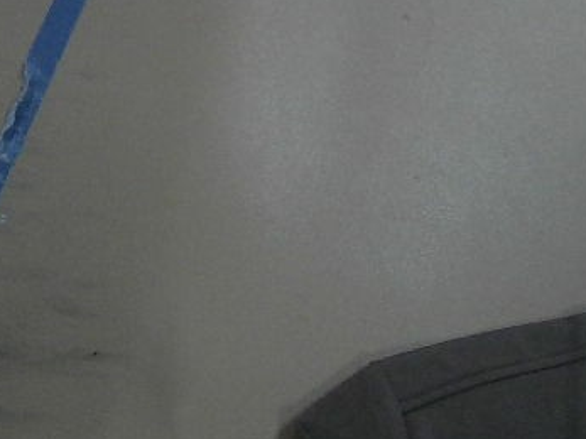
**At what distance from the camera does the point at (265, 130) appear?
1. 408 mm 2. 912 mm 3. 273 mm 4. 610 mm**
3

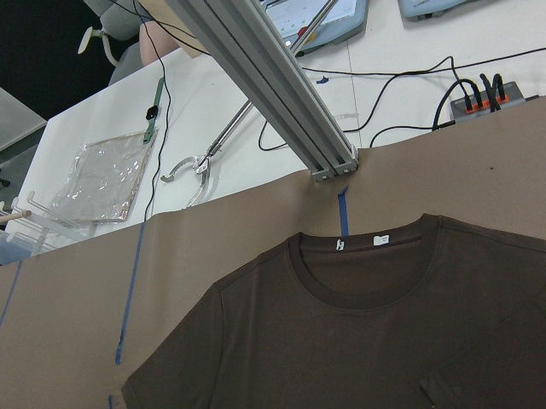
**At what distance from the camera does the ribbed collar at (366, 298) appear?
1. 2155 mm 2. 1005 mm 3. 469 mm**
3

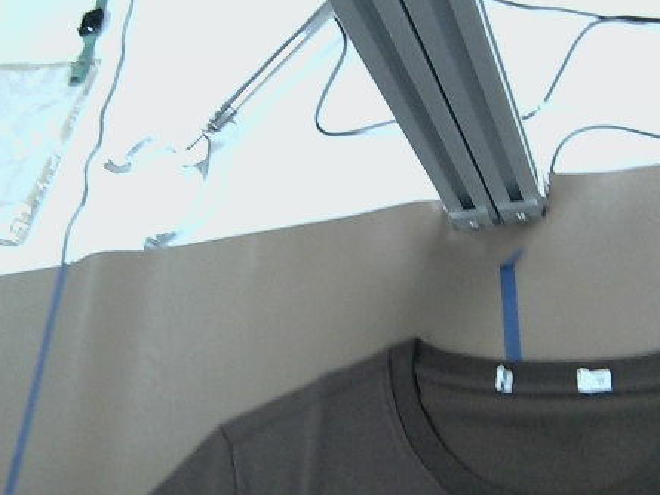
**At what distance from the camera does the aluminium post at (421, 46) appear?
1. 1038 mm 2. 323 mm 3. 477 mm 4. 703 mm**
2

